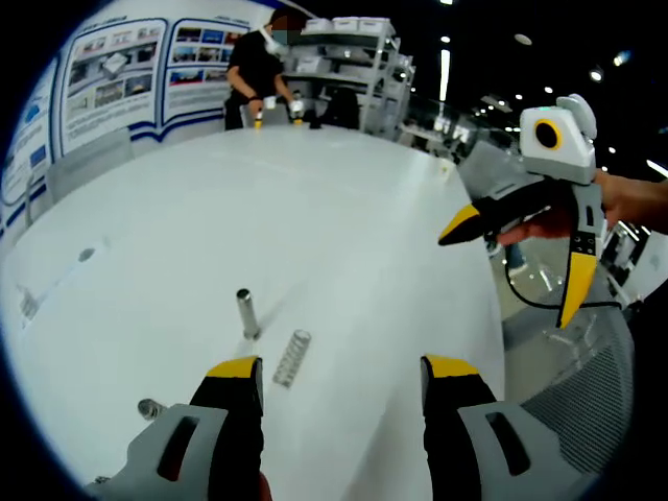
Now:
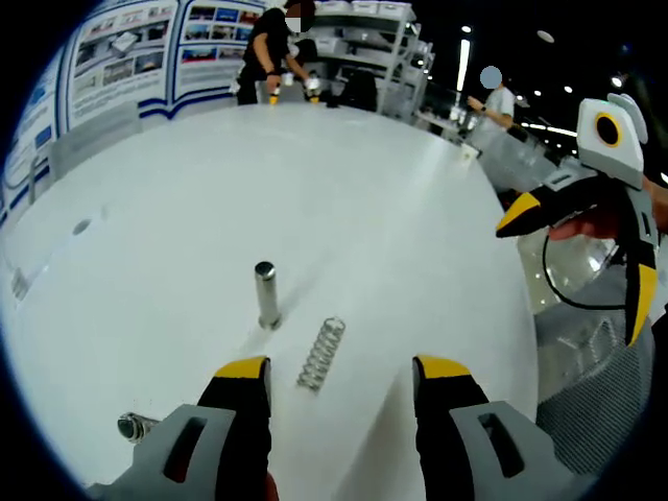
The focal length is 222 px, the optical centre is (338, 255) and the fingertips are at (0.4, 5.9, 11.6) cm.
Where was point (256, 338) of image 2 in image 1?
[242, 347]
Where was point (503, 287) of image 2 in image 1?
[470, 294]
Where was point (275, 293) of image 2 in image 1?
[253, 313]
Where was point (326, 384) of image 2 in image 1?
[296, 381]
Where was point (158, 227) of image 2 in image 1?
[155, 255]
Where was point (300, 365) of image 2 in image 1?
[275, 367]
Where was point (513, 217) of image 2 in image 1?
[452, 227]
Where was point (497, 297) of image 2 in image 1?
[462, 304]
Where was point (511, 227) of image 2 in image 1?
[452, 236]
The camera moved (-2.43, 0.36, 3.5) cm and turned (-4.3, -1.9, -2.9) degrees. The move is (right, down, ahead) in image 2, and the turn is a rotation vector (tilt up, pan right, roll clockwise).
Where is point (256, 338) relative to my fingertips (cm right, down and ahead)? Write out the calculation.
In image 1: (242, 347)
Lens distortion: too large to triangulate
Depth by eye ≈ 14.0 cm
Right of the camera ≈ -5.7 cm
Down from the camera ≈ 5.8 cm
From the fingertips = (right, down, depth) - fingertips = (-5.7, 5.8, 14.0) - (0.4, 5.9, 11.6) = (-6.1, -0.1, 2.4) cm
Between the fingers? no
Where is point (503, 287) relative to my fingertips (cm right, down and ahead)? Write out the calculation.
In image 1: (470, 294)
Lens distortion: too large to triangulate
Depth by eye ≈ 23.4 cm
Right of the camera ≈ 22.1 cm
Down from the camera ≈ 4.3 cm
From the fingertips = (right, down, depth) - fingertips = (22.1, 4.3, 23.4) - (0.4, 5.9, 11.6) = (21.7, -1.6, 11.8) cm
Between the fingers? no
